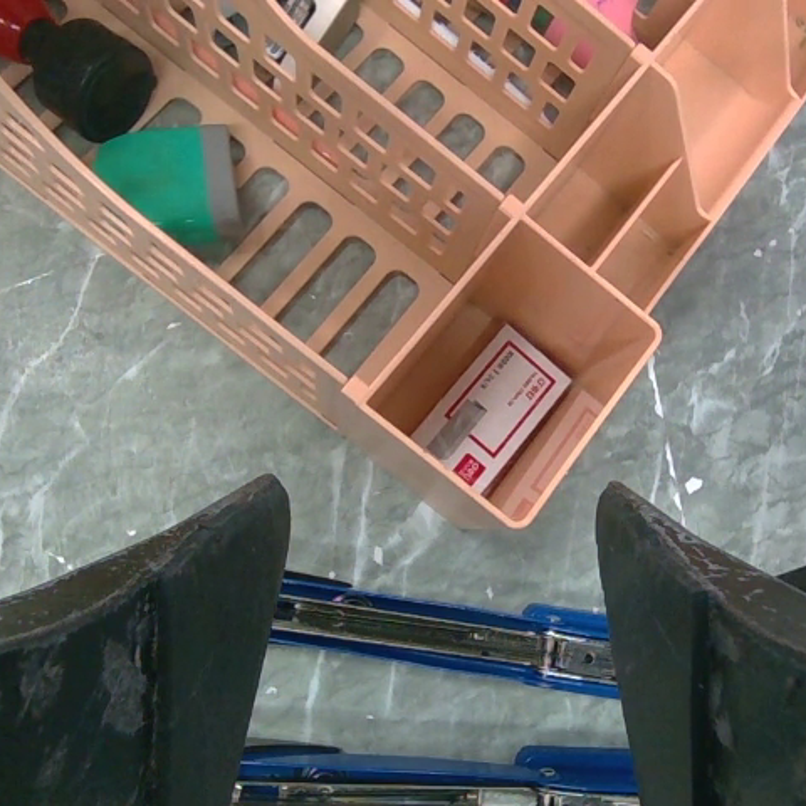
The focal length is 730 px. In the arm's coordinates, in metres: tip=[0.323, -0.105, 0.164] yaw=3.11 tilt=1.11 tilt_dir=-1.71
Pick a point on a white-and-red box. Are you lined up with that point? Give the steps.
White-and-red box: pixel (494, 407)
Where the gripper would land, going straight down: (380, 528)
Gap right in the picture ≈ 0.043 m
Gap up in the picture ≈ 0.048 m
Picture right, in the arm's axes = (cos(yaw), sin(yaw)) = (cos(3.11), sin(3.11)) = (-1.000, 0.032)
Picture up, in the arm's axes = (-sin(yaw), cos(yaw)) = (-0.032, -1.000)
Move = gap right * picture right + gap up * picture up = 0.043 * (-1.000, 0.032) + 0.048 * (-0.032, -1.000) = (-0.045, -0.047) m
Target = tip + move = (0.323, -0.105) + (-0.045, -0.047) = (0.278, -0.152) m
Distance to move = sqrt((-0.045)^2 + (-0.047)^2) = 0.065 m
Lined up (within 0.02 m)? 0.065 >= 0.02, so no
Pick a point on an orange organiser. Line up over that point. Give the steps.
Orange organiser: pixel (637, 125)
Where the gripper would land, going straight down: (380, 528)
Gap right in the picture ≈ 0.089 m
Gap up in the picture ≈ 0.153 m
Picture right, in the arm's axes = (cos(yaw), sin(yaw)) = (cos(3.11), sin(3.11)) = (-1.000, 0.032)
Picture up, in the arm's axes = (-sin(yaw), cos(yaw)) = (-0.032, -1.000)
Move = gap right * picture right + gap up * picture up = 0.089 * (-1.000, 0.032) + 0.153 * (-0.032, -1.000) = (-0.094, -0.150) m
Target = tip + move = (0.323, -0.105) + (-0.094, -0.150) = (0.229, -0.255) m
Distance to move = sqrt((-0.094)^2 + (-0.150)^2) = 0.177 m
Lined up before moving (within 0.02 m)? 0.177 >= 0.02, so no
